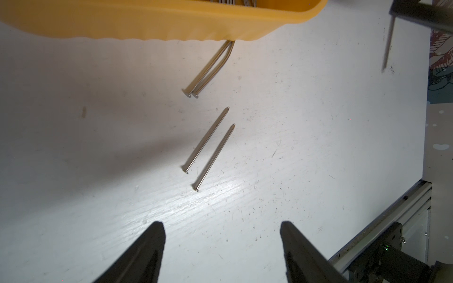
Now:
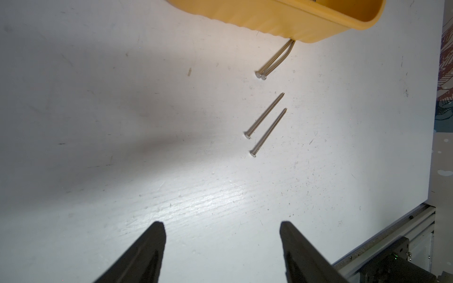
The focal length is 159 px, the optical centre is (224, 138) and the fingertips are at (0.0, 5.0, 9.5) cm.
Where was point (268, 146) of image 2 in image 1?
[217, 172]
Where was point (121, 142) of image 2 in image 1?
out of view
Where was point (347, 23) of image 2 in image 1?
[276, 19]
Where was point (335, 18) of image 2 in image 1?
[255, 17]
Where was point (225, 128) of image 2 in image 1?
[151, 167]
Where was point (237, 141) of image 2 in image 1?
[174, 177]
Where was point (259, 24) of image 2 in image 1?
[166, 34]
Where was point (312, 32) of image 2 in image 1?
[246, 30]
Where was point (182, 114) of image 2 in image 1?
[85, 166]
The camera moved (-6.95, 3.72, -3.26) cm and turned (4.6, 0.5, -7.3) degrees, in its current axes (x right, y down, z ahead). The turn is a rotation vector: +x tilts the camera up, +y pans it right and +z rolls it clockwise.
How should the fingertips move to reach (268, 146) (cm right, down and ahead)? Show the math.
In image 1: (217, 172)
Lens distortion: small
Corrected for the turn = (217, 172) rotated by (-4.6, -0.5, 7.3) degrees = (210, 184)
Shift in x = 210 - 268 = -58 px
Pixels from centre = 210 - 224 = -14 px
Depth = (focal length * move right - pixels from centre * move ahead) / shift = (159 * (-6.95) - (-14) * (-3.26)) / (-58) = (-1105.05 - 45.64) / (-58) = -1150.69 / (-58) = 19.8 cm
Right of the camera = (x - centre x) * depth / focal length = (268 - 224) * 19.8 / 159 = 5.5 cm
Down from the camera = (y - centre y) * depth / focal length = (146 - 138) * 19.8 / 159 = 1.0 cm
From the fingertips = (right, down, depth) - fingertips = (5.5, 1.0, 19.8) - (0.0, 5.0, 9.5) = (5.5, -4.0, 10.3) cm
Between the fingers? no
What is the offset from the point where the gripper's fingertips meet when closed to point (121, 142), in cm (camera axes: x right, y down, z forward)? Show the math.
In image 1: out of view, so can't triangulate
Estimated depth ≈ 13.2 cm
Right of the camera = (x - centre x) * depth / focal length = (121 - 224) * 13.2 / 159 = -8.6 cm
Down from the camera = (y - centre y) * depth / focal length = (142 - 138) * 13.2 / 159 = 0.3 cm
From the fingertips = (right, down, depth) - fingertips = (-8.6, 0.3, 13.2) - (0.0, 5.0, 9.5) = (-8.6, -4.7, 3.7) cm
Between the fingers? no
